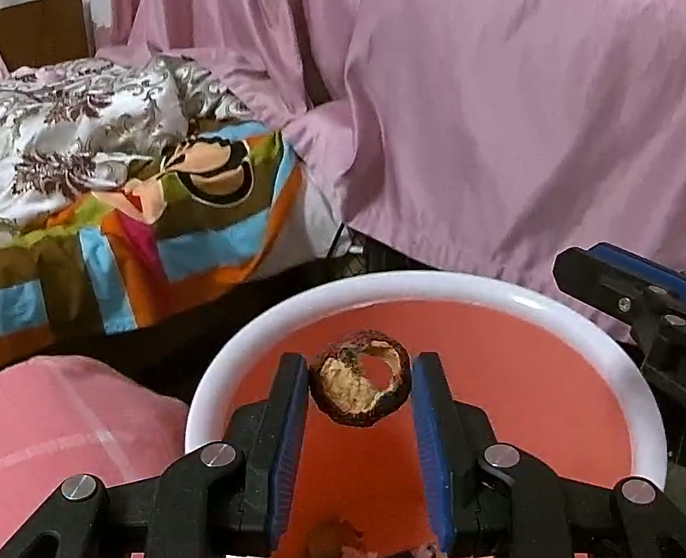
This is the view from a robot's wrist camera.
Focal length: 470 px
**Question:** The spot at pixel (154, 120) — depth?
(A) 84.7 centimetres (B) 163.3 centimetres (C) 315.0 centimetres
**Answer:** (A) 84.7 centimetres

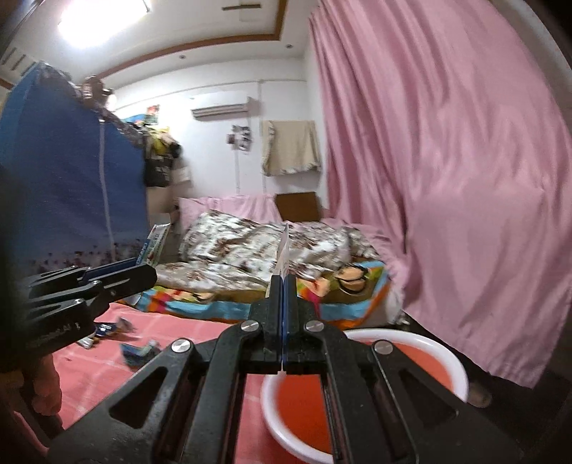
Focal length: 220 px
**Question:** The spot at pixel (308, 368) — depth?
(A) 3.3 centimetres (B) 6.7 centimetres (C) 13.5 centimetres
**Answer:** (B) 6.7 centimetres

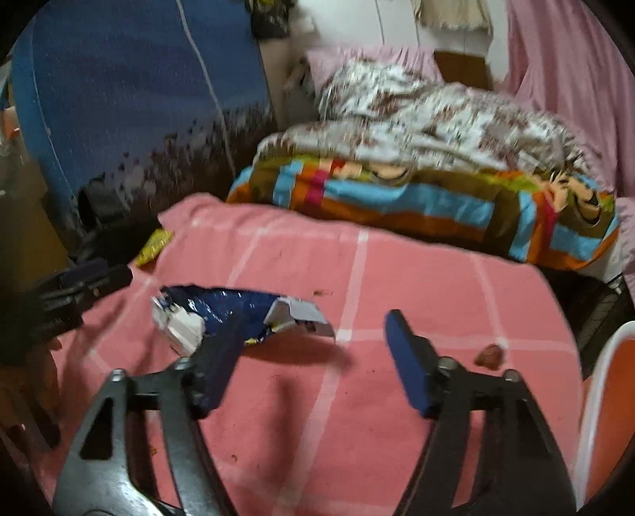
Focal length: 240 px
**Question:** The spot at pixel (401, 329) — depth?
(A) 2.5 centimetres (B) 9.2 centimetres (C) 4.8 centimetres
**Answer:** (B) 9.2 centimetres

